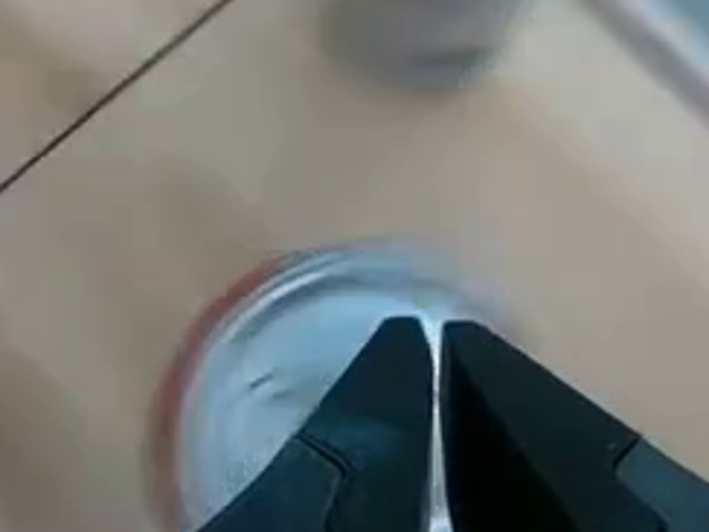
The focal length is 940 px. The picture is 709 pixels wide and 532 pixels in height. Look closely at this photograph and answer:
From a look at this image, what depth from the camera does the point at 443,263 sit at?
0.271 m

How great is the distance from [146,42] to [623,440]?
0.282m

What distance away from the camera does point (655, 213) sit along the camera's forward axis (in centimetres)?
28.1

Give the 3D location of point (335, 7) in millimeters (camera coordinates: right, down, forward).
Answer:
(-5, -76, 273)

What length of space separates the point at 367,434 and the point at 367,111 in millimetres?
211

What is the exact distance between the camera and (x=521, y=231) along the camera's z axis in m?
0.276

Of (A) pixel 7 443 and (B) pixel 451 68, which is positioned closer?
(B) pixel 451 68

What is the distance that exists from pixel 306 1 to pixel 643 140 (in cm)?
11.1

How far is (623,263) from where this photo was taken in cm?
27.7

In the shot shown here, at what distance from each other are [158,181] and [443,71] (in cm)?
8.7

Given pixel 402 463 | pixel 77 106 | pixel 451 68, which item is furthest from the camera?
pixel 77 106

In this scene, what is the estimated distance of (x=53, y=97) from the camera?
0.318 m

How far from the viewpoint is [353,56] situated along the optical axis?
278 millimetres

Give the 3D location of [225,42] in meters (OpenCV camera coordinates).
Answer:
(-0.039, -0.067, 0.279)

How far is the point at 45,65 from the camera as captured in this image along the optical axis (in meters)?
0.320

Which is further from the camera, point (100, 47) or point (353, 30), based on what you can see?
point (100, 47)

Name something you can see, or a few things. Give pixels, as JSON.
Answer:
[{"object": "can", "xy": [312, 376]}]

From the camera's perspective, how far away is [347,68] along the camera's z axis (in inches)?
11.05
